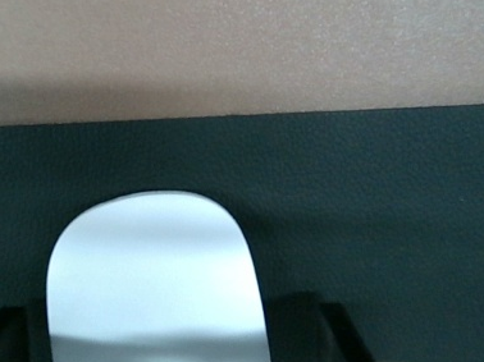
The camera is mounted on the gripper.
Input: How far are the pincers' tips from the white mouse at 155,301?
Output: 2.7 cm in a straight line.
